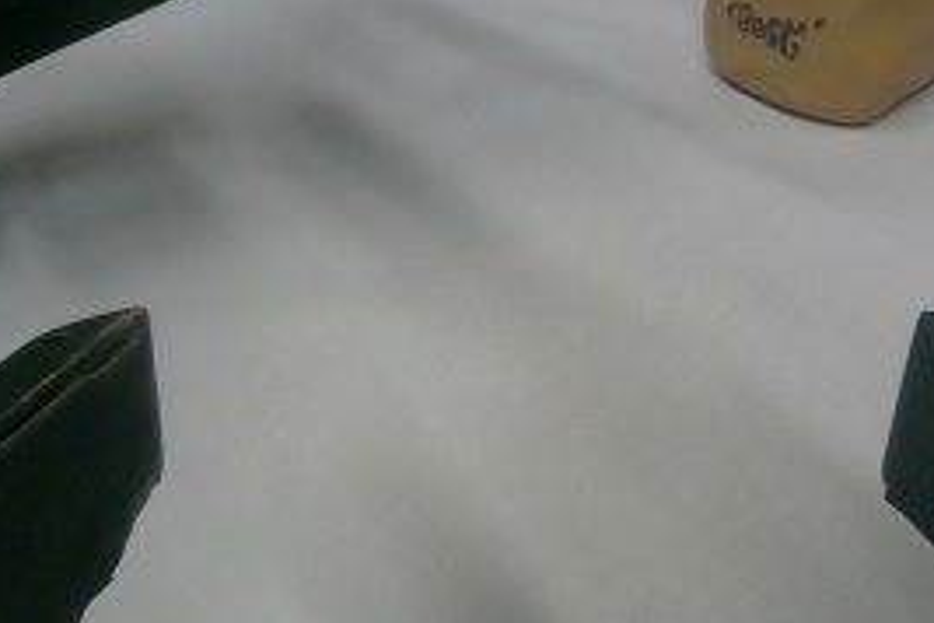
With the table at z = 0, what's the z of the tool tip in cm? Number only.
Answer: 8.8
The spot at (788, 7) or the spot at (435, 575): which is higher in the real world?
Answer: spot at (788, 7)
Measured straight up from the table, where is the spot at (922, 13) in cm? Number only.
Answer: 3.8
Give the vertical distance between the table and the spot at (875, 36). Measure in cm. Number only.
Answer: 3.4
